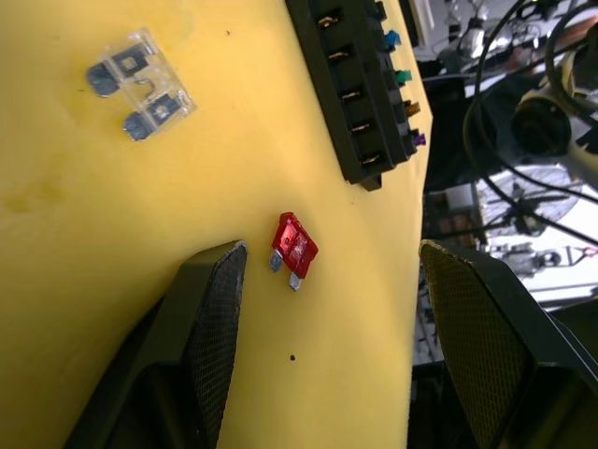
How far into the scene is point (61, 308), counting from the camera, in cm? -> About 6.0 centimetres
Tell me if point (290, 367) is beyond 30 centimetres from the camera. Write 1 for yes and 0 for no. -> 0
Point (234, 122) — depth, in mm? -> About 108 millimetres
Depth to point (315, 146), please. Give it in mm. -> About 155 millimetres
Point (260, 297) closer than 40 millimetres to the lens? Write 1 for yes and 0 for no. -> 0
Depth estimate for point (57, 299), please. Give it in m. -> About 0.060 metres
